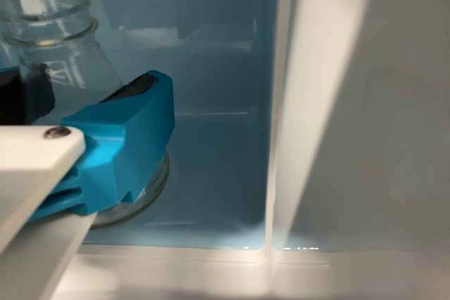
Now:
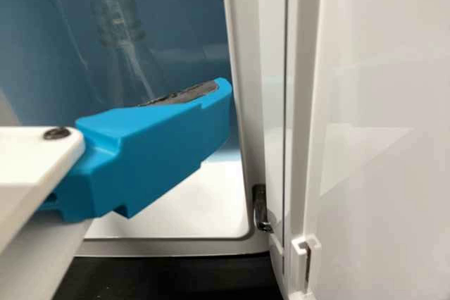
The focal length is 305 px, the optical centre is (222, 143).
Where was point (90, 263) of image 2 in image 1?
out of view
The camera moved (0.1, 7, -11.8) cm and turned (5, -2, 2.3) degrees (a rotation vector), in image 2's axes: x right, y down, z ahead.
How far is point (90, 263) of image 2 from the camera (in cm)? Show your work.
In image 1: out of view, so can't triangulate
Depth by eye ≈ 23.5 cm
